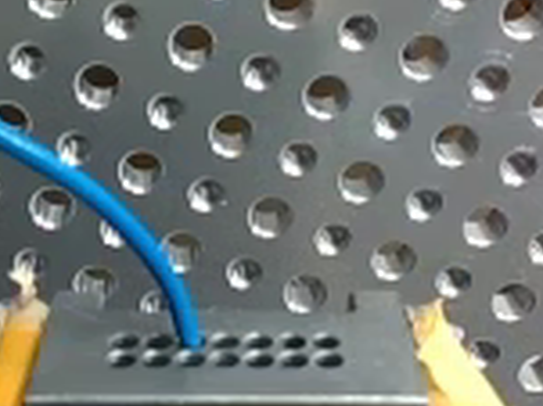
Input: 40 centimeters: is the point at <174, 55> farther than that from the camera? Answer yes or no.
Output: no
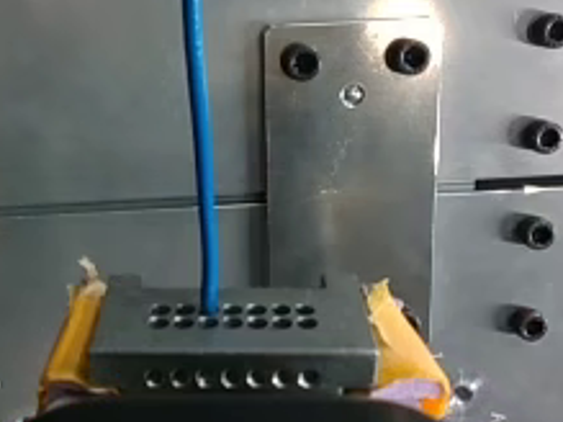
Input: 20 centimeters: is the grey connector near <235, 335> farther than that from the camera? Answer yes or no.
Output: no
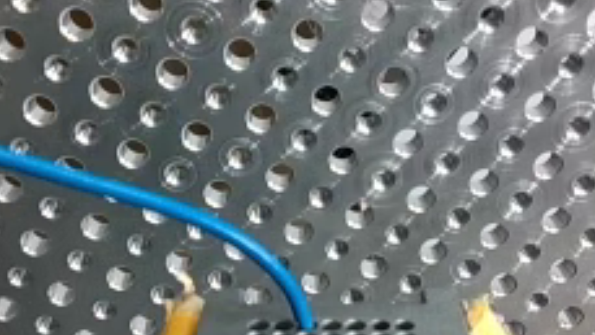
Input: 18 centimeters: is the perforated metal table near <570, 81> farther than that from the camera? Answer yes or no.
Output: yes
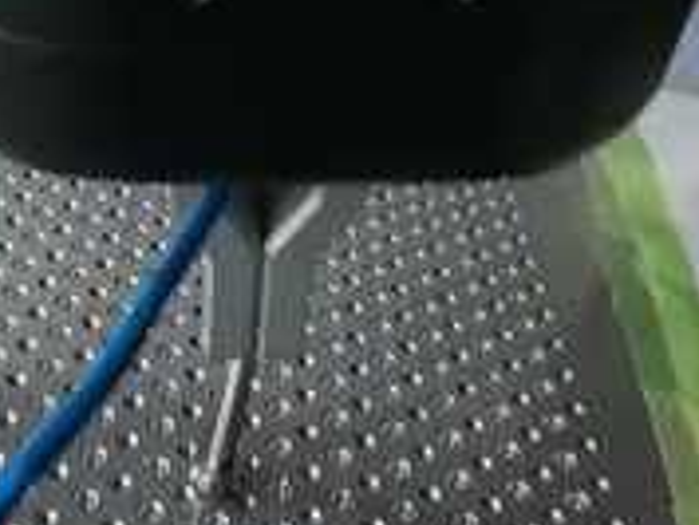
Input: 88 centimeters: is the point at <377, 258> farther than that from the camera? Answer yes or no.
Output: no
